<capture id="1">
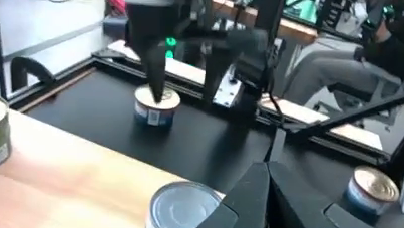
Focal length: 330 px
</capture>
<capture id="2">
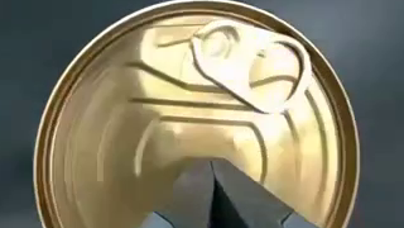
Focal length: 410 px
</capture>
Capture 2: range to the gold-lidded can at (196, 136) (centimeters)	12.0
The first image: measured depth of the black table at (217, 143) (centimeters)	65.3
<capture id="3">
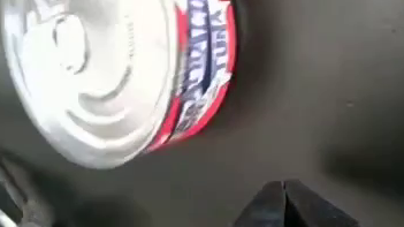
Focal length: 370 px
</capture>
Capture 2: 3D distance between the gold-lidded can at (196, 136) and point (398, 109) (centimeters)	7.5
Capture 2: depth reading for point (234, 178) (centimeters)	9.0
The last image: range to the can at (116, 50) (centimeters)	11.4
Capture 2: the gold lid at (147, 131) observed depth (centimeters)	11.8
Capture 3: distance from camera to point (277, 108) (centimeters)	12.7
